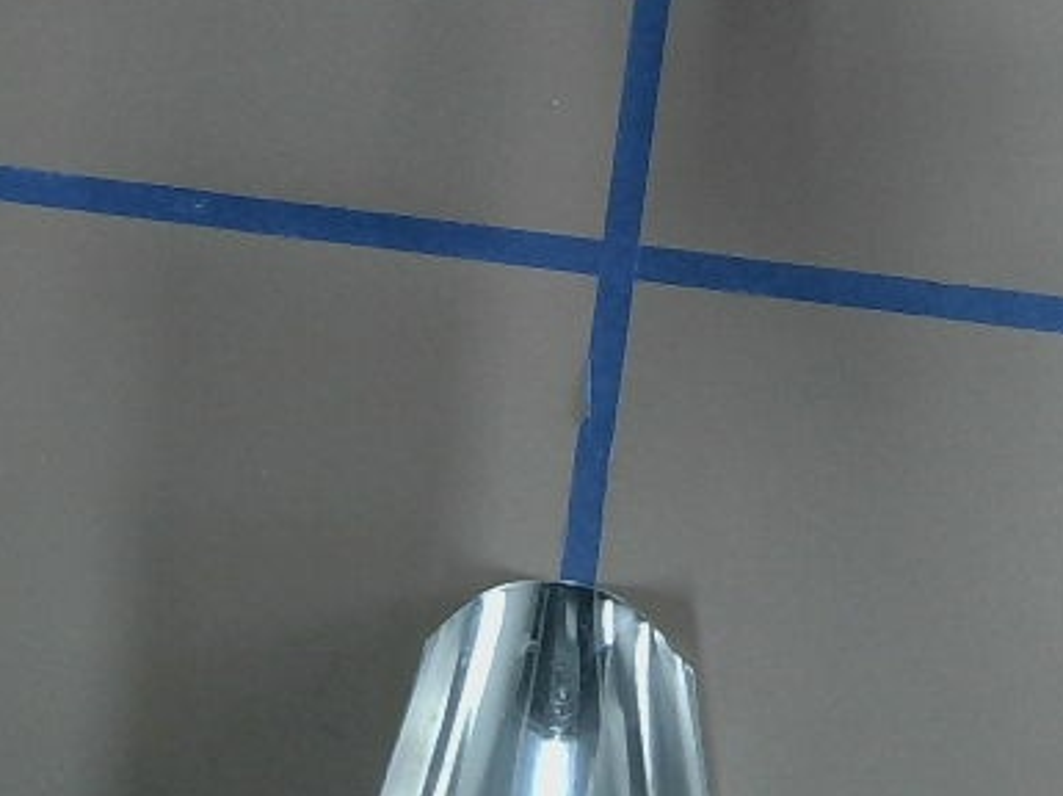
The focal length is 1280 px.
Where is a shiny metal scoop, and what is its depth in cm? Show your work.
Pixel: (545, 789)
Endpoints: (393, 758), (702, 758)
Size in the image = 702 − 393 = 309 px
True size ≈ 8.1 cm
Depth = focal length × true size ÷ size in the image = 1280 × 8.1 ÷ 309 = 33.6 cm
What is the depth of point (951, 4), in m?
0.353
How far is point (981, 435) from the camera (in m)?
0.349
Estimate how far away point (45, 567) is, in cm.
35.4
